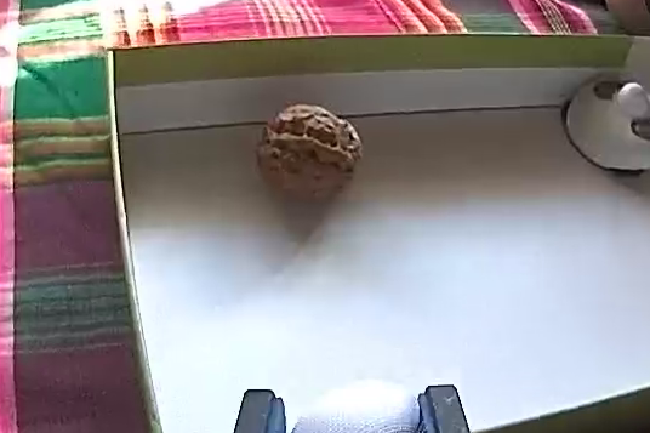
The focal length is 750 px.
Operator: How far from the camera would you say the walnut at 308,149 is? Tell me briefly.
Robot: I'd estimate 21.7 cm.
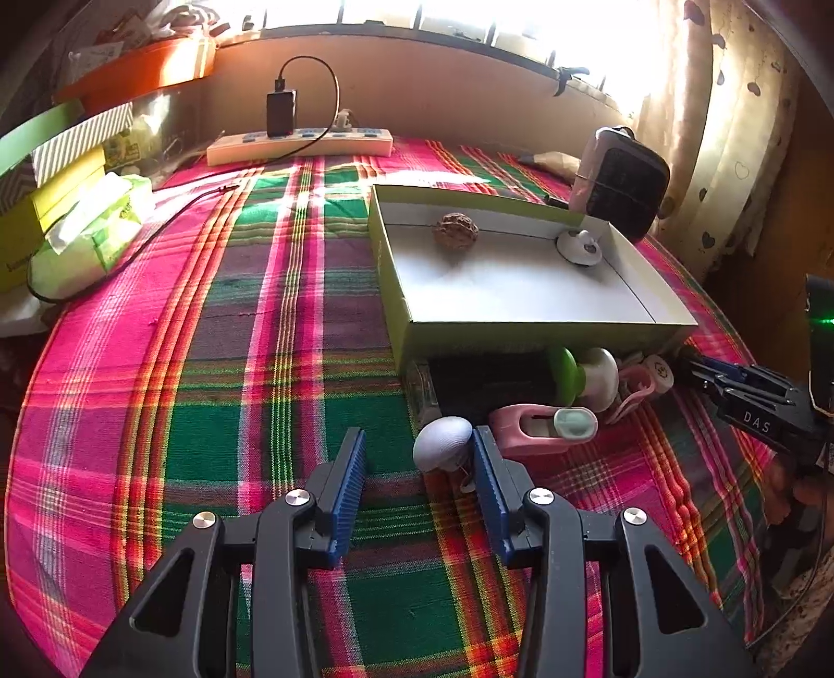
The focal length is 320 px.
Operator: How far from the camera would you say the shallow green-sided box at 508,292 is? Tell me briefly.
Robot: I'd estimate 20.7 cm.
